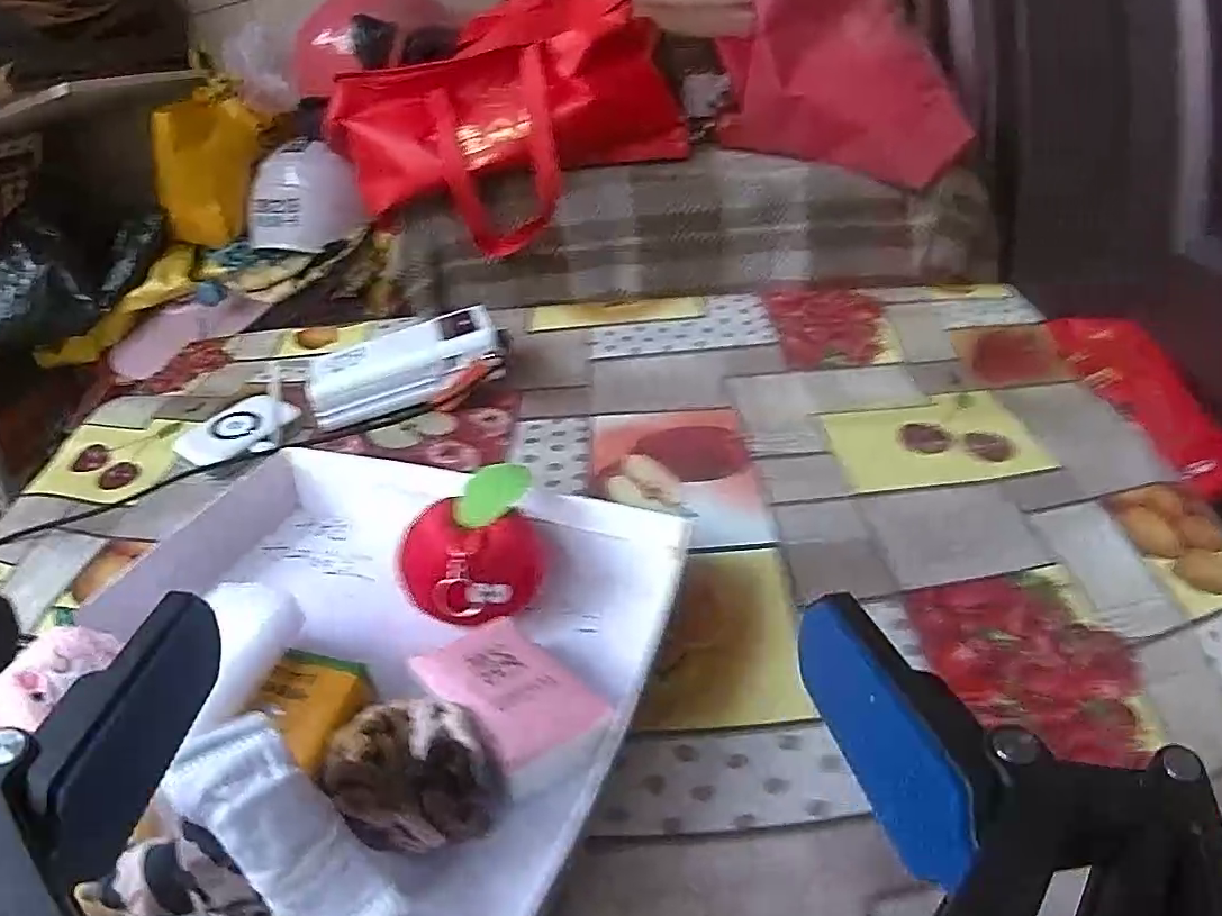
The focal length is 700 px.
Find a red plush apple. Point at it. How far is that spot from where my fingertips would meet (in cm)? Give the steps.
Where the fingertips would meet: at (515, 586), depth ≈ 12.9 cm
Red plush apple: at (470, 562), depth ≈ 30.5 cm
Forward = object depth − fingertip depth = 30.5 − 12.9 = 17.6 cm
Right of the fingertips ≈ -1.9 cm
Down from the fingertips ≈ 3.9 cm
Straight-line distance = √(forward² + right² + down²) = √(17.6² + (-1.9)² + 3.9²) = 18.1 cm
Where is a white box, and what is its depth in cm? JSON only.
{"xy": [628, 614], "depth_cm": 32.0}
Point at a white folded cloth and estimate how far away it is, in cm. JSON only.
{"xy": [281, 827], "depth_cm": 17.3}
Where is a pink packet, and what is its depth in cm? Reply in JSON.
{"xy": [509, 687], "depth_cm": 24.8}
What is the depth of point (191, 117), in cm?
87.8
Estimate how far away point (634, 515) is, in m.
0.33
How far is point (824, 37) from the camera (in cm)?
64.7
